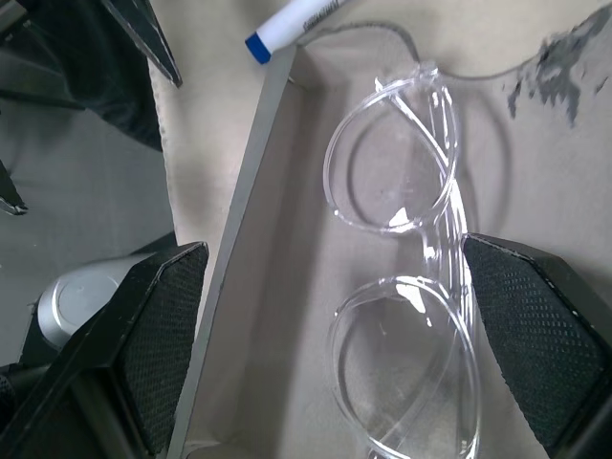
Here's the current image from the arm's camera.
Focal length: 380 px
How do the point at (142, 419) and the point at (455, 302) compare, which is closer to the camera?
point at (142, 419)
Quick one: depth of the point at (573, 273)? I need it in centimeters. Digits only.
7.1
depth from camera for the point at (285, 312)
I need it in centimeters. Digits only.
15.0
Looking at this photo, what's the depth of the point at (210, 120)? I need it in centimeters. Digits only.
19.4
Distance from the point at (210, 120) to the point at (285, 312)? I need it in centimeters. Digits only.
10.7
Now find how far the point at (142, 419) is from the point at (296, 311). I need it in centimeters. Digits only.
8.9
